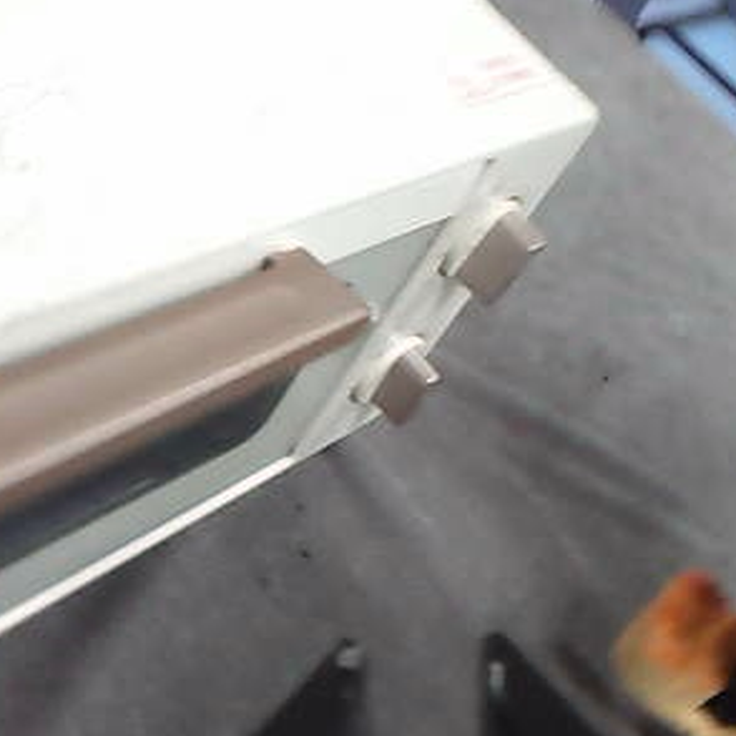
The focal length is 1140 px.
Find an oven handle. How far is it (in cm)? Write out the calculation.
Location: (69, 410)
Edge pixels: (51, 347), (95, 470)
Size in pixels = √((95 − 51)² + (470 − 347)²) = 131 px
Actual size ≈ 2.7 cm
Distance from the camera = focal length × actual size / size in pixels = 1140 × 2.7 / 131 = 23.5 cm
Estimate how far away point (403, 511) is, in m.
0.516
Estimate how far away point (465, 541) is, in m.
0.521
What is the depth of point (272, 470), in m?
0.455
